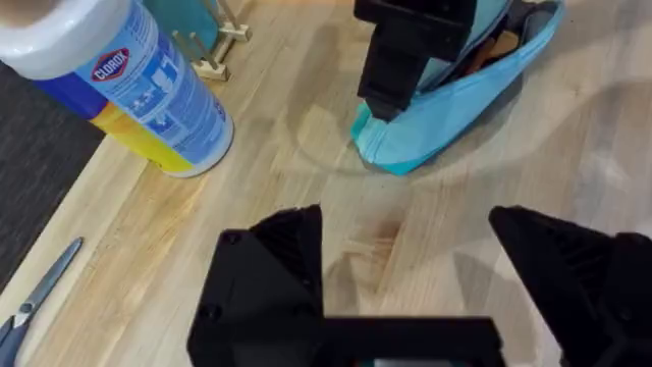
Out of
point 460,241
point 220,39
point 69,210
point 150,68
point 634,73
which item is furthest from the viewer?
point 220,39

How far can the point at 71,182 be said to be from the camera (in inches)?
63.66

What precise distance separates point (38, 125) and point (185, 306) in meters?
1.92

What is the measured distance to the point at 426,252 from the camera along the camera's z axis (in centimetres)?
35.4

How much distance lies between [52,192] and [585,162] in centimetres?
190.9

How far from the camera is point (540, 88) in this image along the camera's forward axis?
1.288 feet

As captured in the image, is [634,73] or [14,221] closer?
[634,73]

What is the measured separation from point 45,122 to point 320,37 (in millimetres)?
1866

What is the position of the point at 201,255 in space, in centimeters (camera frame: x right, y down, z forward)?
(-13.2, 7.4, 40.3)

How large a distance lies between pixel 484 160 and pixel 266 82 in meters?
0.28

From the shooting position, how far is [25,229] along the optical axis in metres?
1.57

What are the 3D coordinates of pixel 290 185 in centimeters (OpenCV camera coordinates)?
(-3.6, -0.2, 41.2)

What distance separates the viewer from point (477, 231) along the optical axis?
1.152 ft

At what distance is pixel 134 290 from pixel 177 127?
0.18 m

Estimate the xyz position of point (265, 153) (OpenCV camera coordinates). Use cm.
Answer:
(-6.7, -4.0, 43.4)

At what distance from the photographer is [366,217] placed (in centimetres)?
38.0

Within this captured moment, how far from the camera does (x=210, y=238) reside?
0.41 meters

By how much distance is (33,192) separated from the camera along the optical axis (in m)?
1.64

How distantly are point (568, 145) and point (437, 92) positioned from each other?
0.15 m

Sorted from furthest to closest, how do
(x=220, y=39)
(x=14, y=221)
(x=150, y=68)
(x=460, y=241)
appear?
(x=14, y=221), (x=220, y=39), (x=460, y=241), (x=150, y=68)

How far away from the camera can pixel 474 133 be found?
390 millimetres

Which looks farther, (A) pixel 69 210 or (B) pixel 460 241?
(A) pixel 69 210

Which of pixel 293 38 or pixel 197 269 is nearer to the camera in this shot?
pixel 197 269
